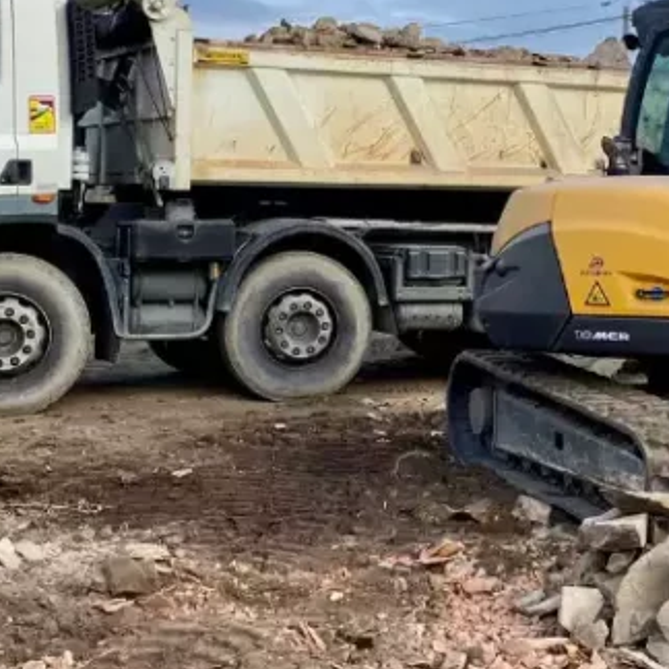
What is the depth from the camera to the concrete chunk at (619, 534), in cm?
588.7
